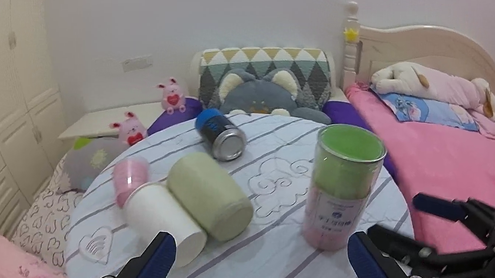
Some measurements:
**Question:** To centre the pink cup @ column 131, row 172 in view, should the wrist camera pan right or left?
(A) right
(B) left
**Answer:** (B) left

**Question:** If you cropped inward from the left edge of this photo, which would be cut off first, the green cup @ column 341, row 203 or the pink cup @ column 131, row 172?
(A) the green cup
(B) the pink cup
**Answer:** (B) the pink cup

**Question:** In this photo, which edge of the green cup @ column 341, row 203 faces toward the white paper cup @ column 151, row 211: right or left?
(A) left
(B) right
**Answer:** (A) left

